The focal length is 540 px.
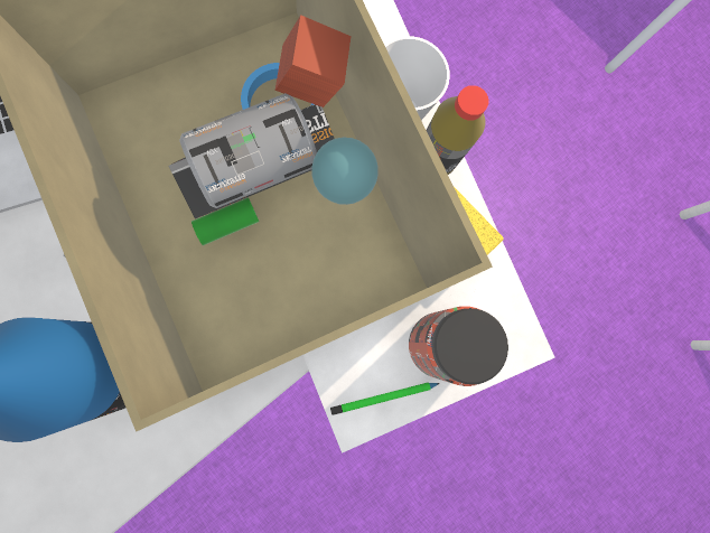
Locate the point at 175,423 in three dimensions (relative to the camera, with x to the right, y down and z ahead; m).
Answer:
(-0.204, 0.179, 0.608)

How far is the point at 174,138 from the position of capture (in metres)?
0.648

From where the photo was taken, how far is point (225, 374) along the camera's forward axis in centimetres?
61.5

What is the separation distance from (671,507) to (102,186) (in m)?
1.619

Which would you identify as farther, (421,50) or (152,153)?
(152,153)

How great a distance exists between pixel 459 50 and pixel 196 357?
1.334m

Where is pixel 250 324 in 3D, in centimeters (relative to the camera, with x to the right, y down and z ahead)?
(-12.2, 6.7, 62.4)

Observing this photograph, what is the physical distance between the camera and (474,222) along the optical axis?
621 millimetres

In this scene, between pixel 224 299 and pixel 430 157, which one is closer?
pixel 430 157

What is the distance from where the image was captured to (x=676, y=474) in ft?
4.833

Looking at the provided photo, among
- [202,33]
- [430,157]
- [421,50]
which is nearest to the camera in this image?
[430,157]

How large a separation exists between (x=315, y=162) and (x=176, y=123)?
0.858ft

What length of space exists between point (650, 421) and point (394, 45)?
4.493 feet

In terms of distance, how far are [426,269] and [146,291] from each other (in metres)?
0.305

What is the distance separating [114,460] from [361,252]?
14.34 inches

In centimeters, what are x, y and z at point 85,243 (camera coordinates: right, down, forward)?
(-22.3, -1.9, 44.5)

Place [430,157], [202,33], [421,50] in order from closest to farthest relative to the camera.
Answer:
1. [430,157]
2. [421,50]
3. [202,33]

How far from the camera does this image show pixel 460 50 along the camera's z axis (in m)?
1.601

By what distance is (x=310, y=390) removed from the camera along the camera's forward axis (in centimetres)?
143.5

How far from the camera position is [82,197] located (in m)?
0.489

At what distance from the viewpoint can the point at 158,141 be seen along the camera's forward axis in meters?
0.646

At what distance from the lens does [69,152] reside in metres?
0.512

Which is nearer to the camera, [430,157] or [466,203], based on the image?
[430,157]
